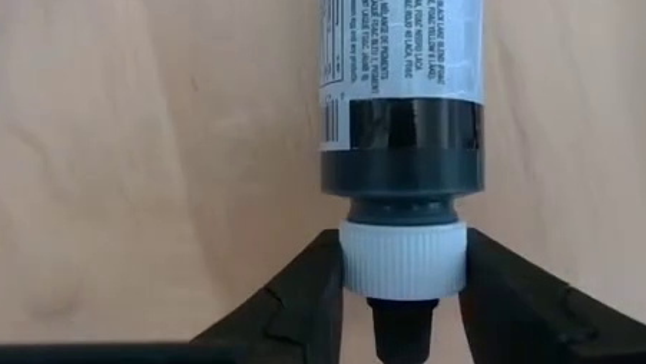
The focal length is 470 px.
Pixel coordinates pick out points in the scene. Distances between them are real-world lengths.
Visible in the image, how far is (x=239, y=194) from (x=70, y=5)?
0.068 metres

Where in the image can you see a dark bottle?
(401, 52)

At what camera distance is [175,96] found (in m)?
0.129

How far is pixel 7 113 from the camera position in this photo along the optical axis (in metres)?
0.128

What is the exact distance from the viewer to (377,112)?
0.283ft

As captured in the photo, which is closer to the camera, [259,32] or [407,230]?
[407,230]

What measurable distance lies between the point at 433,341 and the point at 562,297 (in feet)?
0.229

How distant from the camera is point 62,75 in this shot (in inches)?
5.05

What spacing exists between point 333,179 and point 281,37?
56mm

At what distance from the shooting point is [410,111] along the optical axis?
8.5 cm

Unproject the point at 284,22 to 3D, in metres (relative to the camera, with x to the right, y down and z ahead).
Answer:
(-0.011, -0.045, 0.130)

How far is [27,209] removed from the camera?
0.128 m

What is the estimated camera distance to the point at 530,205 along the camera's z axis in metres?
0.132

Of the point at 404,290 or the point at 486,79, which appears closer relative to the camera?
the point at 404,290

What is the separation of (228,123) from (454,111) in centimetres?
6.7

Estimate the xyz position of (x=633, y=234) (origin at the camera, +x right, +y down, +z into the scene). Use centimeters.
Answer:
(9.3, 1.6, 13.2)

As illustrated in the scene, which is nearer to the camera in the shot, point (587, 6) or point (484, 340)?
point (484, 340)

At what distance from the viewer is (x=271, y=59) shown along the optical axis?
0.130m
